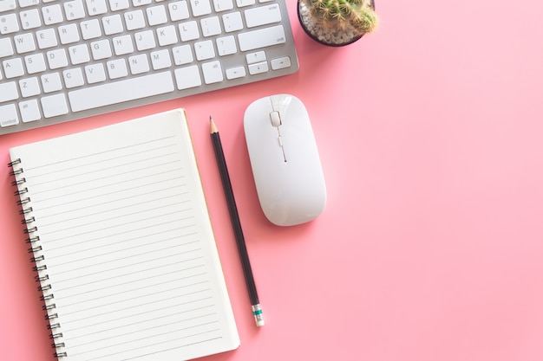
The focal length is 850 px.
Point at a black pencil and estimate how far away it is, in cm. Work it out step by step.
Position in the image: (237, 226)
Endpoints: (209, 117), (261, 325)
Size in pixels = √((261 - 209)² + (325 - 117)²) = 214 px
Real size ≈ 18.5 cm
Distance = focal length · real size / size in pixels = 850 · 18.5 / 214 = 73.5 cm
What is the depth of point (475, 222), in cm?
75.1
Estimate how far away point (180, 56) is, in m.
0.730
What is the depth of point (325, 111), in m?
0.749
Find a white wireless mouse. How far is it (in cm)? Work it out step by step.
Position in the image: (284, 160)
Endpoints: (270, 96), (299, 222)
Size in pixels = √((299 - 270)² + (222 - 96)²) = 129 px
Real size ≈ 11.0 cm
Distance = focal length · real size / size in pixels = 850 · 11.0 / 129 = 72.5 cm
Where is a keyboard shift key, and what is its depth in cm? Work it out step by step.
Position in the image: (262, 38)
Endpoints: (239, 42), (284, 33)
Size in pixels = √((284 - 239)² + (42 - 33)²) = 46 px
Real size ≈ 3.9 cm
Distance = focal length · real size / size in pixels = 850 · 3.9 / 46 = 72.1 cm
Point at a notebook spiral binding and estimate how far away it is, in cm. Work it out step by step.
Position in the image: (37, 256)
Endpoints: (15, 161), (62, 357)
Size in pixels = √((62 - 15)² + (357 - 161)²) = 202 px
Real size ≈ 17.3 cm
Distance = focal length · real size / size in pixels = 850 · 17.3 / 202 = 72.8 cm
